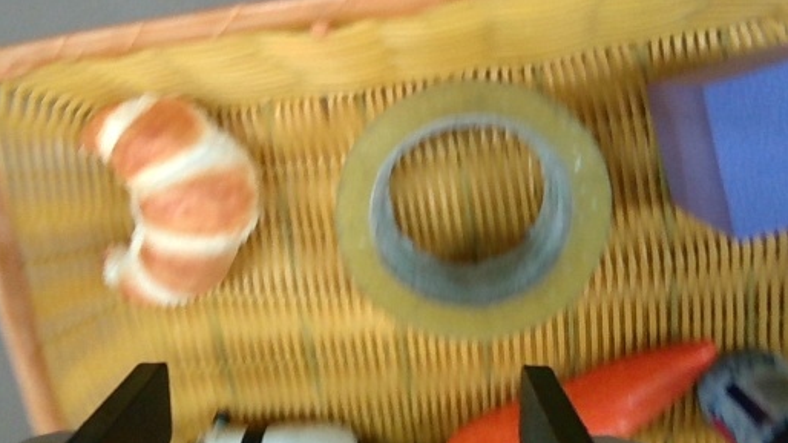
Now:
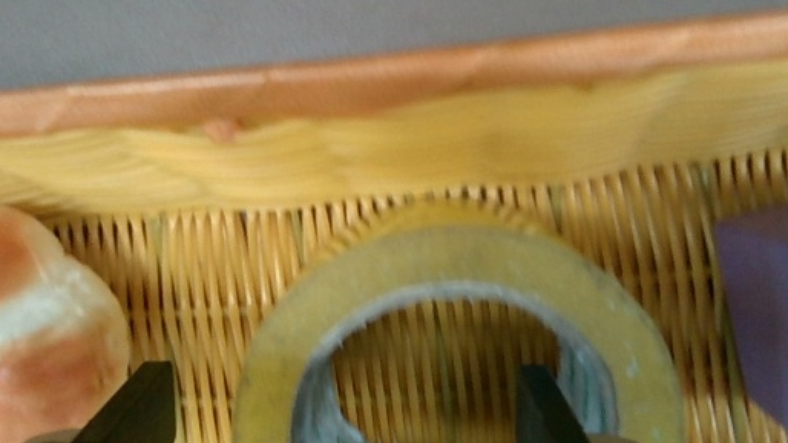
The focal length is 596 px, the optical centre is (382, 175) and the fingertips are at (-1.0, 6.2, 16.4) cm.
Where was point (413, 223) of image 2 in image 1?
[440, 89]
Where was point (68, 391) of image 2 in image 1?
[231, 204]
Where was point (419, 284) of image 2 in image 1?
[445, 117]
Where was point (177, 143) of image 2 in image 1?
[292, 41]
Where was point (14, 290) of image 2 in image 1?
[193, 142]
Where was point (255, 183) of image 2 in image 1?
[336, 72]
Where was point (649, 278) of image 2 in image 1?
[604, 127]
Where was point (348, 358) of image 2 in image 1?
[400, 188]
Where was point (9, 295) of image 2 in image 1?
[191, 145]
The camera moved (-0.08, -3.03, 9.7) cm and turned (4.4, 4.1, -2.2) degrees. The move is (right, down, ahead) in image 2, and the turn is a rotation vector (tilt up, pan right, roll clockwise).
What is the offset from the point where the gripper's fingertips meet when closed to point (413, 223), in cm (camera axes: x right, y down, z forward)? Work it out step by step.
In image 1: (440, 89)
Lens distortion: small
With the camera's turn undone = (440, 89) rotated by (-4.4, -4.1, 2.2) degrees = (399, 137)
Disparity in y = 137 - 223 = -86 px
Pixels from centre = 137 - 175 = -38 px
Depth = (focal length · move down - pixels from centre · move ahead) / disparity = (596 · (-3.03) - (-38) · 9.7) / (-86) = (-1805.88 - (-368.6)) / (-86) = -1437.28 / (-86) = 16.7 cm
Right of the camera = (x - centre x) · depth / focal length = (413 - 382) · 16.7 / 596 = 0.9 cm
Down from the camera = (y - centre y) · depth / focal length = (223 - 175) · 16.7 / 596 = 1.3 cm
From the fingertips = (right, down, depth) - fingertips = (0.9, 1.3, 16.7) - (-1.0, 6.2, 16.4) = (1.9, -4.9, 0.3) cm
Would closing now pinch that exact spot? no
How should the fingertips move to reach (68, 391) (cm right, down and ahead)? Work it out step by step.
In image 1: (231, 204)
Lens distortion: small
With the camera's turn undone = (231, 204) rotated by (-4.4, -4.1, 2.2) degrees = (182, 244)
Disparity in y = 244 - 391 = -147 px
Pixels from centre = 244 - 175 = 69 px
Depth = (focal length · move down - pixels from centre · move ahead) / disparity = (596 · (-3.03) - 69 · 9.7) / (-147) = (-1805.88 - 669.3) / (-147) = -2475.18 / (-147) = 16.8 cm
Right of the camera = (x - centre x) · depth / focal length = (68 - 382) · 16.8 / 596 = -8.9 cm
Down from the camera = (y - centre y) · depth / focal length = (391 - 175) · 16.8 / 596 = 6.1 cm
From the fingertips = (right, down, depth) - fingertips = (-8.9, 6.1, 16.8) - (-1.0, 6.2, 16.4) = (-7.9, -0.1, 0.4) cm
Would closing now pinch that exact spot? no
